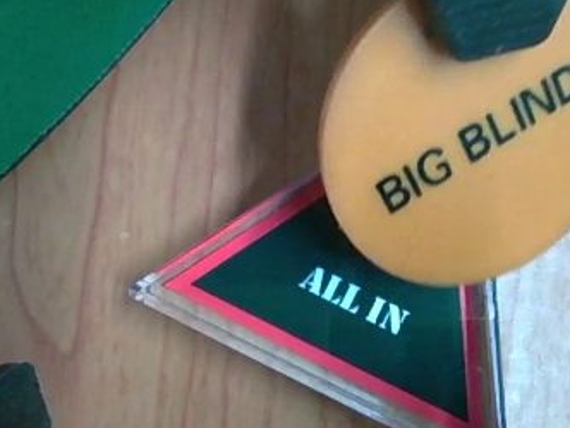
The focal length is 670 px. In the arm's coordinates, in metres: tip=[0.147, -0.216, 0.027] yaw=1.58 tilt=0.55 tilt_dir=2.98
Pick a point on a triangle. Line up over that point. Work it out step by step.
Triangle: at (277, 286)
Spot straight below the gripper: (308, 382)
Gap right in the image ≈ -0.005 m
Gap up in the image ≈ 0.016 m
Image right, in the arm's axes = (cos(yaw), sin(yaw)) = (cos(1.58), sin(1.58)) = (-0.009, 1.000)
Image up, in the arm's axes = (-sin(yaw), cos(yaw)) = (-1.000, -0.009)
Move = gap right × image right + gap up × image up = -0.005 × (-0.009, 1.000) + 0.016 × (-1.000, -0.009) = (-0.016, -0.005) m
Goal = tip + move = (0.147, -0.216) + (-0.016, -0.005) = (0.131, -0.221) m
Distance to move = √((-0.016)² + (-0.005)²) = 0.017 m
Lined up to begin with (within 0.02 m)? 0.017 < 0.02, so yes
